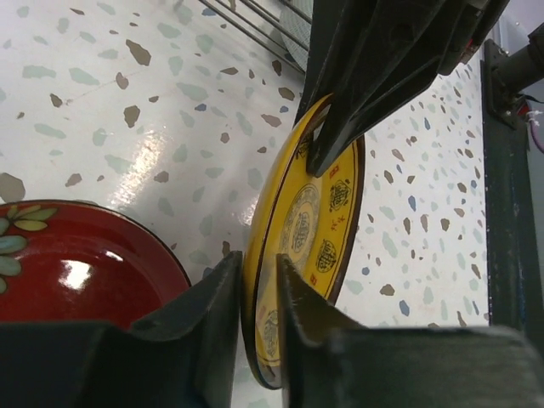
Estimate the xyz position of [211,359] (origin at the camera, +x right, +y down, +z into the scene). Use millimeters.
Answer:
(-18, 41, 89)

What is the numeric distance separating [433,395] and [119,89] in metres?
0.276

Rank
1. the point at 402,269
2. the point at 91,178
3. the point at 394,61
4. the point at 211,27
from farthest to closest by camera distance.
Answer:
1. the point at 402,269
2. the point at 211,27
3. the point at 91,178
4. the point at 394,61

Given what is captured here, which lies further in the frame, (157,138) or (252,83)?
(252,83)

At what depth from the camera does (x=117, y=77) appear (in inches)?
9.83

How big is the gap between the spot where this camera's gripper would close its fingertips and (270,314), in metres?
0.039

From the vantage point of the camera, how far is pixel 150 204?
233mm

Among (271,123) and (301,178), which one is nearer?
(301,178)

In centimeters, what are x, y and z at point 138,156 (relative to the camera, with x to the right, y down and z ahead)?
(-10.0, -3.6, 23.9)

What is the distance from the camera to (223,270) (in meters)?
0.119

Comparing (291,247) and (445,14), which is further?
(291,247)

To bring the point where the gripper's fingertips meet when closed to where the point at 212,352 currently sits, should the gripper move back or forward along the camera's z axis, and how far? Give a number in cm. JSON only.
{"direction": "back", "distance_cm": 5.6}

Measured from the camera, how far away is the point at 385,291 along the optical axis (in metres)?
0.318

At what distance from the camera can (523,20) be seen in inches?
30.24

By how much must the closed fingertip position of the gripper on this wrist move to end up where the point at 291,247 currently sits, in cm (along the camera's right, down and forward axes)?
(1.6, -0.1, 3.9)

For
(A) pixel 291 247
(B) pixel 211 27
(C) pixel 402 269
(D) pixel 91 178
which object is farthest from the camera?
(C) pixel 402 269

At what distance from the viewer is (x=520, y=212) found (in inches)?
19.27

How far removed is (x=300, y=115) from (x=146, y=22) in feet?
0.670

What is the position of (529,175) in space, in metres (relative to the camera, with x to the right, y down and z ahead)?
(0.418, -0.052, 0.544)

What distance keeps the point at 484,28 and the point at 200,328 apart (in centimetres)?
16.3

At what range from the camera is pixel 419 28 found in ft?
0.361

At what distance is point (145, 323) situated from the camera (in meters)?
0.074

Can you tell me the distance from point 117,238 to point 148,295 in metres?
0.040

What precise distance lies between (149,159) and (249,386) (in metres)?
0.176

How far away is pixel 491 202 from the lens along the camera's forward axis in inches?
18.29

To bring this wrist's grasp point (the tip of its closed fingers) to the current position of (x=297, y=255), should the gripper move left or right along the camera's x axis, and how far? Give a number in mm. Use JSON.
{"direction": "right", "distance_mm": 20}

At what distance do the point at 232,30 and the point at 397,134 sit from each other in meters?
0.226
